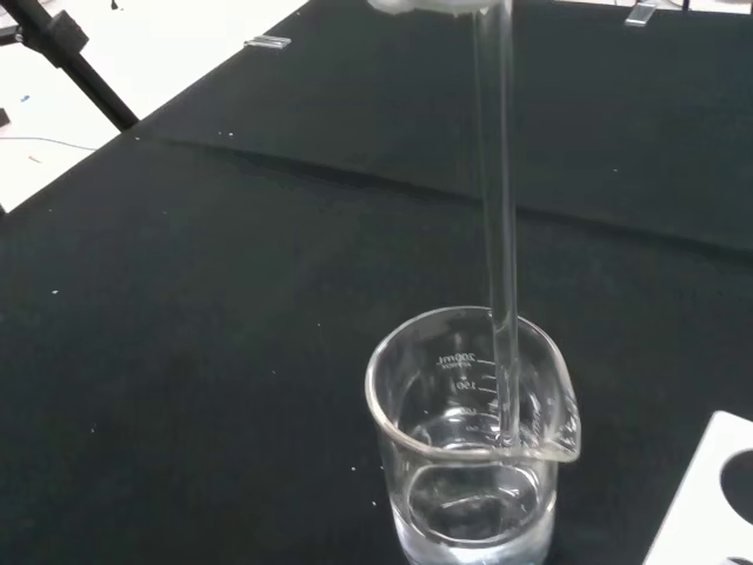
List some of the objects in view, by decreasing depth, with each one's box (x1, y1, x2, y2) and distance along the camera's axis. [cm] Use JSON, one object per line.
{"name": "clear plastic clip", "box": [244, 35, 292, 49], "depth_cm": 70.6}
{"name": "black metal stand", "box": [0, 0, 139, 131], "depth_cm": 58.0}
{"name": "clear glass beaker", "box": [366, 306, 580, 565], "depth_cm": 26.3}
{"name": "white rack with holes", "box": [644, 412, 753, 565], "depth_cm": 20.4}

